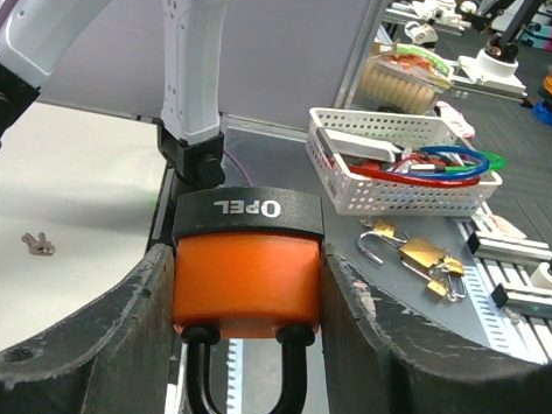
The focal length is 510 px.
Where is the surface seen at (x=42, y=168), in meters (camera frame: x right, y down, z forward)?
(-0.348, -0.057, 0.733)

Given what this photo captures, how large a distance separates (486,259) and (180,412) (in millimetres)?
554

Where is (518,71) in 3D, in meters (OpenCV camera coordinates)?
(2.007, -1.126, 4.205)

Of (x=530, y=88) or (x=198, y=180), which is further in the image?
(x=530, y=88)

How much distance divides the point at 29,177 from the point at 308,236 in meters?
0.673

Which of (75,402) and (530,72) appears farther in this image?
(530,72)

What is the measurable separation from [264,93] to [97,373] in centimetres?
93.3

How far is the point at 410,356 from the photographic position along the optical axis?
7.3 centimetres

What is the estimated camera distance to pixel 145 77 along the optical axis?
93.4 centimetres

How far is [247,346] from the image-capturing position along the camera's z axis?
22.96 inches

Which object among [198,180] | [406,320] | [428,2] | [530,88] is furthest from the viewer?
[530,88]

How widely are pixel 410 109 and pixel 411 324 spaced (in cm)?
108.7

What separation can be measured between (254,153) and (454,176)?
1.111 ft

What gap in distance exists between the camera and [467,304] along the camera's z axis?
73.3 cm

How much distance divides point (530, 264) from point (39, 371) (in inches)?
35.19

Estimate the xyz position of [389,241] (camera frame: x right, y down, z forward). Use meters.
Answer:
(0.174, 0.054, 0.793)

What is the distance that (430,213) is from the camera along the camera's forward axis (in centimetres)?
87.1

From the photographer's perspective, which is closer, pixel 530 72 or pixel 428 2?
pixel 428 2

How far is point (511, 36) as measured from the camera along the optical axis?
1374 millimetres

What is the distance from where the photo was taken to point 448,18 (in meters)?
1.351

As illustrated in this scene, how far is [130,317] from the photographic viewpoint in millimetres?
91

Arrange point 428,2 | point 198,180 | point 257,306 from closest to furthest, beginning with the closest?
point 257,306 → point 198,180 → point 428,2

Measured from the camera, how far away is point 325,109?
3.031 feet
